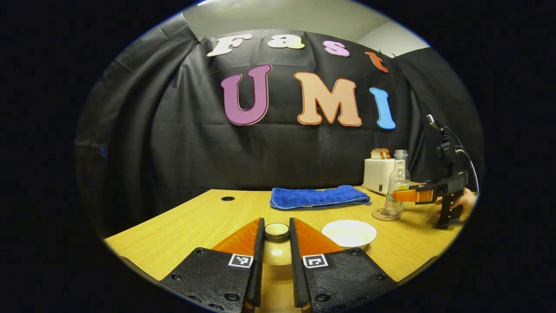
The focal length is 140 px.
am i right that the point at column 272, row 99 is further from camera than the point at column 296, row 205
Write 1 for yes and 0 for no.

1

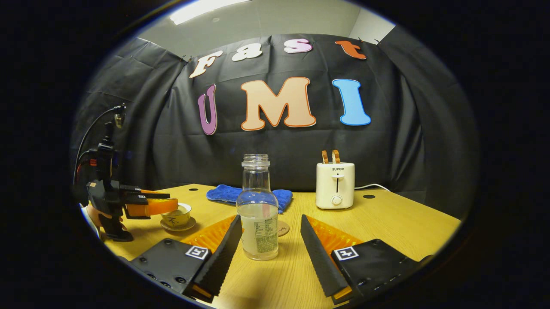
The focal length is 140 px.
am i right that the point at column 236, row 111 is further from camera than the point at column 327, row 129
Write 1 for yes and 0 for no.

1

